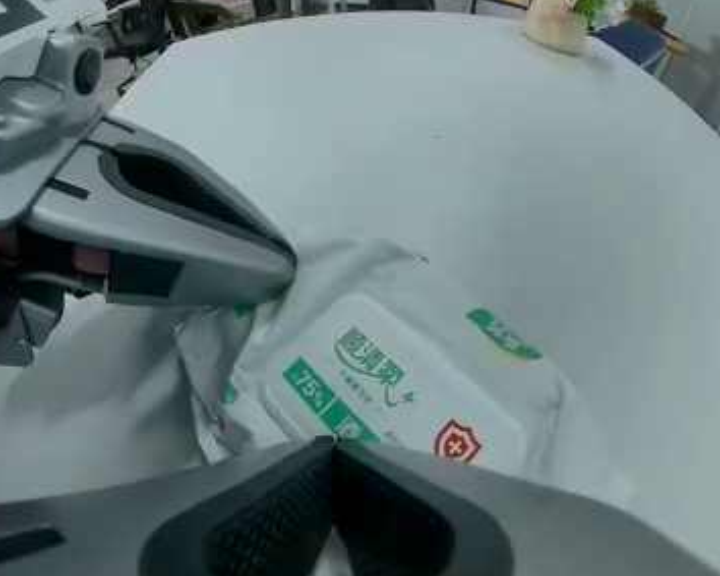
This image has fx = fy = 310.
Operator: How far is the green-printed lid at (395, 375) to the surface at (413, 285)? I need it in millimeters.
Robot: 43 mm
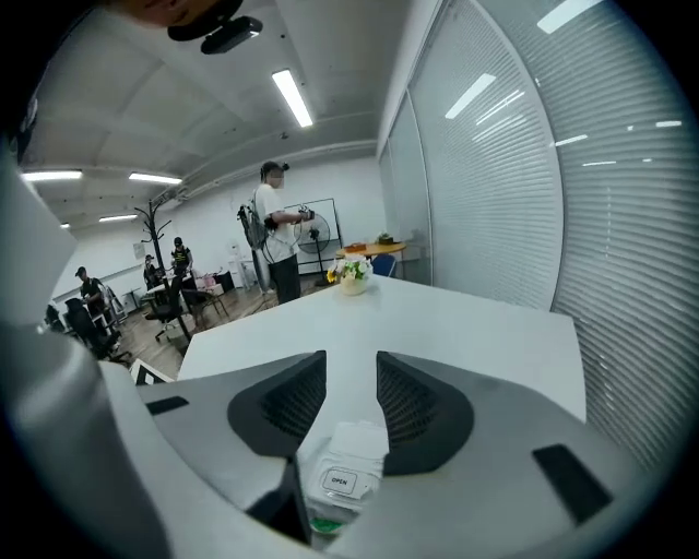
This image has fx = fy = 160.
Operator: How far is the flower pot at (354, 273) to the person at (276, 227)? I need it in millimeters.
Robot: 1023 mm
